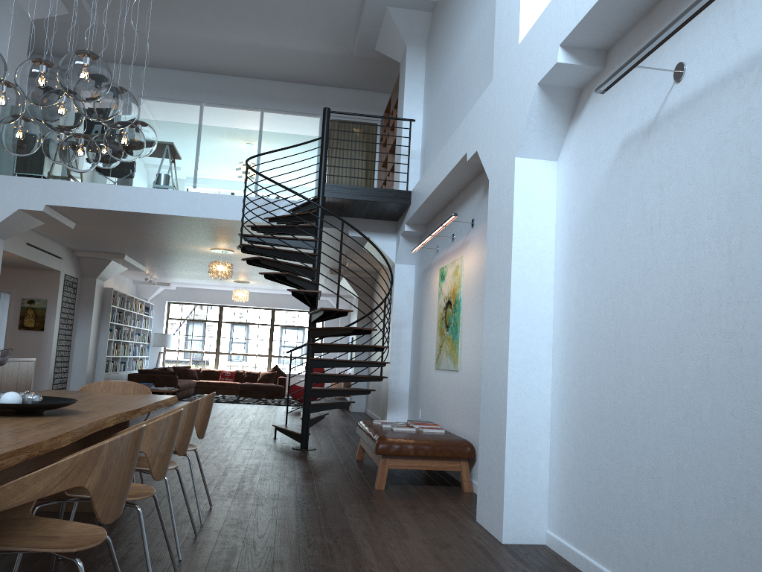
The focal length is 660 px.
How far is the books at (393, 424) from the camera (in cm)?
681.8
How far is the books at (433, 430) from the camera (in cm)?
657.5
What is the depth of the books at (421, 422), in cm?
721.8
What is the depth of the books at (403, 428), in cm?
656.4
